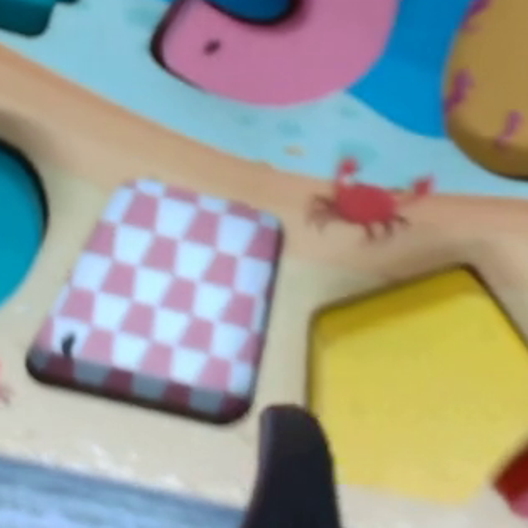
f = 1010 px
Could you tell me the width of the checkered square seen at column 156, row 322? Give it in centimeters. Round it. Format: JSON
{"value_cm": 3}

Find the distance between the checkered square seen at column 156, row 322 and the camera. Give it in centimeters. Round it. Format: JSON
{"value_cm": 15}

